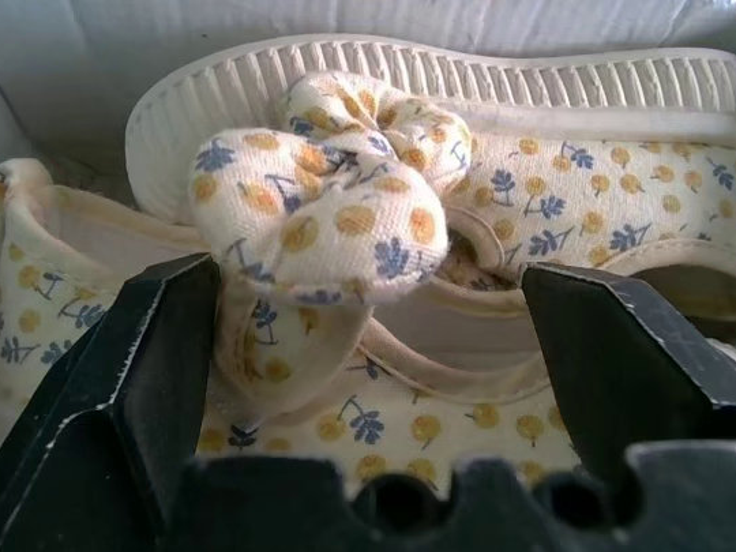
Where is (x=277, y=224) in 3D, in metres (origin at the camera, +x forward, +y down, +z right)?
(0.079, -0.008, -0.013)

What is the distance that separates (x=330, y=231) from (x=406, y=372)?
4.0cm

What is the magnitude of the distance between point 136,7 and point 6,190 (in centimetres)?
5.0

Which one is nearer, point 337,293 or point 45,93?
point 337,293

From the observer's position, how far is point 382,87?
0.366ft

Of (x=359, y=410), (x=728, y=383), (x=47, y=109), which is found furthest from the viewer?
(x=47, y=109)

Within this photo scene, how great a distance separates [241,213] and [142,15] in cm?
7.2

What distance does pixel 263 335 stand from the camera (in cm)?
8.3

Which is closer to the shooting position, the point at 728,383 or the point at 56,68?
the point at 728,383

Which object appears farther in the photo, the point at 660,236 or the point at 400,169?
the point at 660,236

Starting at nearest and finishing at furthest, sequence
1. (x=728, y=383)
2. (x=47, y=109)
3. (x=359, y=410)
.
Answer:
1. (x=728, y=383)
2. (x=359, y=410)
3. (x=47, y=109)

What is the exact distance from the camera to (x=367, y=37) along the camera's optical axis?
0.391ft

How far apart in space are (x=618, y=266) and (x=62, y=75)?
14.3cm

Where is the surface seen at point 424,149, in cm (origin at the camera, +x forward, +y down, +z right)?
(10.1, -2.4, 1.1)

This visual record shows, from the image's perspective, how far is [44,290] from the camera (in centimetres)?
9.7

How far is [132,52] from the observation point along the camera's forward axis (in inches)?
4.91

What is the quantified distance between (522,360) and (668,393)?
0.180ft

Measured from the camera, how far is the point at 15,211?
0.100 meters

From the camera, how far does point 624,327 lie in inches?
2.88

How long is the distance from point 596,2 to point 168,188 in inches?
4.40

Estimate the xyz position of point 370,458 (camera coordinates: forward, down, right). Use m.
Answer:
(0.099, 0.033, 0.000)

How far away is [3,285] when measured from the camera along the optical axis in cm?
10.0

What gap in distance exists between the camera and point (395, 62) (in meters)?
0.119
